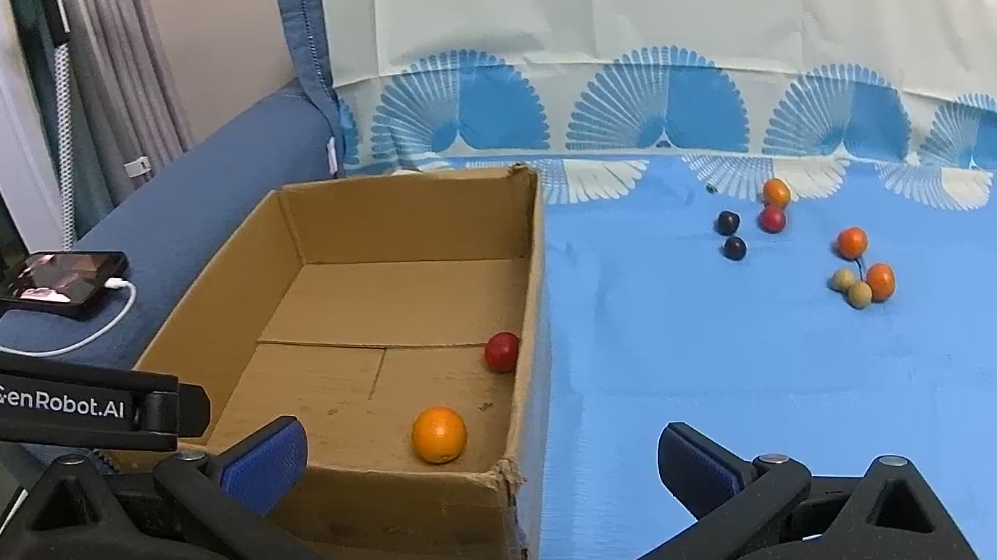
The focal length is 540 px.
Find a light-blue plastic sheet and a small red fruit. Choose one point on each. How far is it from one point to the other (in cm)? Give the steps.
Light-blue plastic sheet: pixel (743, 393), depth ~ 41.0 cm
Small red fruit: pixel (502, 350), depth ~ 42.7 cm
Difference across the image ~ 20.4 cm
Depth difference = 42.7 - 41.0 = 1.7 cm
Total distance = sqrt(difference across the image**2 + depth difference**2) = sqrt(20.4**2 + 1.7**2) = 20.5 cm
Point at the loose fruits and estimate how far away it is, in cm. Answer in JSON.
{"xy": [773, 219], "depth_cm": 56.5}
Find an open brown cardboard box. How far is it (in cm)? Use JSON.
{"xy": [373, 320], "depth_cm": 50.8}
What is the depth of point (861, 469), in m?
0.32
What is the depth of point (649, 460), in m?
0.38
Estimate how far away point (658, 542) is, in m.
0.32
